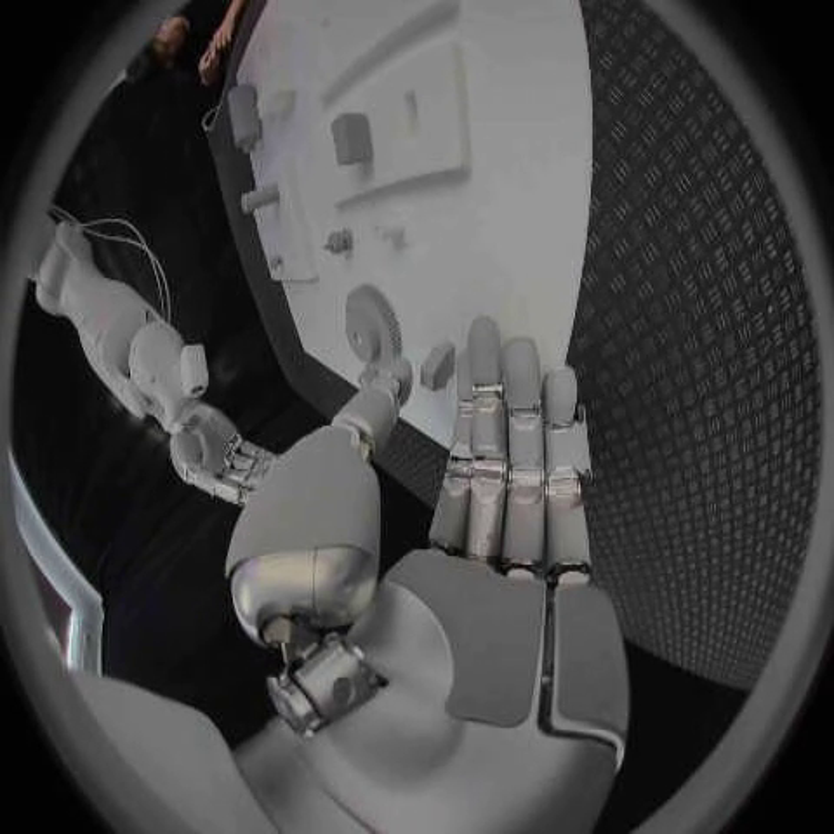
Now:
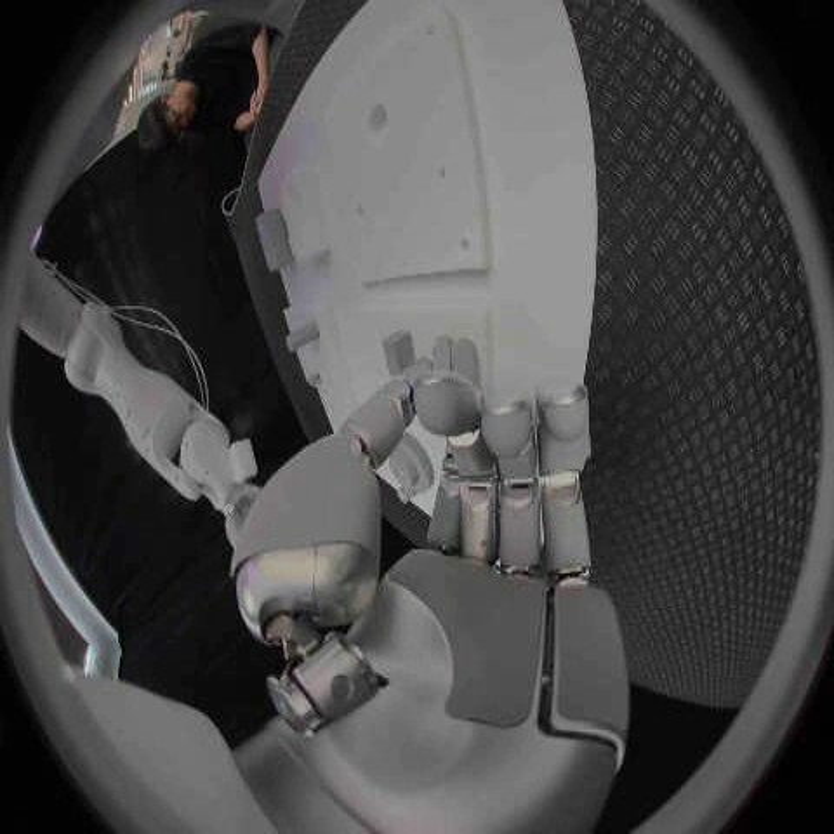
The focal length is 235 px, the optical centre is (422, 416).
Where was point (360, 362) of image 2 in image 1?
[319, 210]
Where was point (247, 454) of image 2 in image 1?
[199, 361]
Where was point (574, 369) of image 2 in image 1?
[576, 97]
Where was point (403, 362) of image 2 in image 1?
[357, 147]
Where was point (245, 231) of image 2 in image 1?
[223, 139]
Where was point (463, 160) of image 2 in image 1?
out of view
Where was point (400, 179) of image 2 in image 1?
out of view
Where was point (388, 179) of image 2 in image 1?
out of view
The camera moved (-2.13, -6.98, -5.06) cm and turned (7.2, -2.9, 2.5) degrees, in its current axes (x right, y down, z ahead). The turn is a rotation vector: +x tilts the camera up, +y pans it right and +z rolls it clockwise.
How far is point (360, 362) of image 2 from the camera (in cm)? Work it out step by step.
In image 1: (319, 210)
Lens distortion: too large to triangulate
Depth: about 22.9 cm
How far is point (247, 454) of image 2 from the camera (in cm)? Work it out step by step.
In image 1: (199, 361)
Lens distortion: too large to triangulate
Depth: about 32.0 cm
